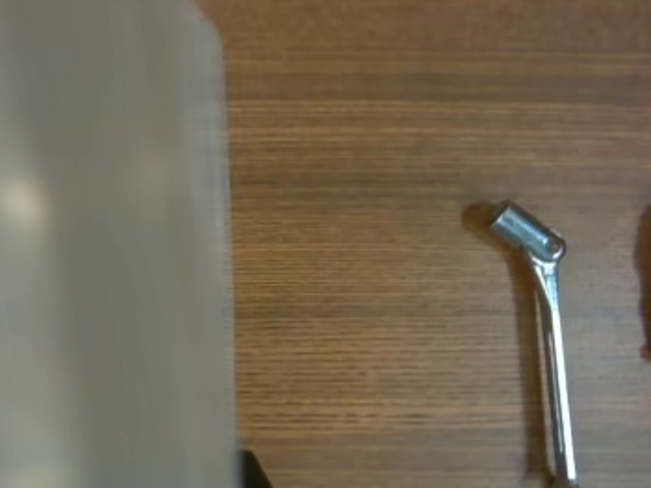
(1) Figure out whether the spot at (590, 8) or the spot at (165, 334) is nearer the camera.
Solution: the spot at (165, 334)
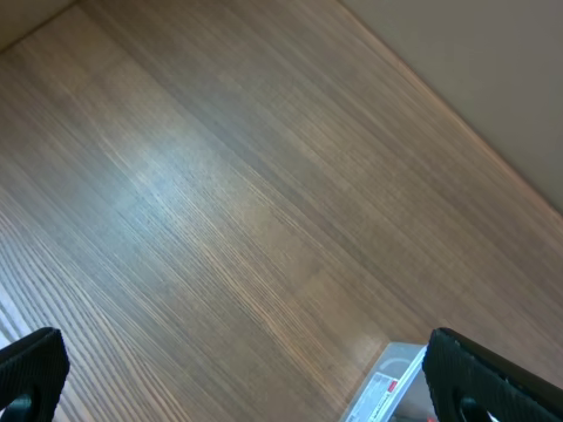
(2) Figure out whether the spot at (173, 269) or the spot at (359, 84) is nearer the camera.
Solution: the spot at (173, 269)
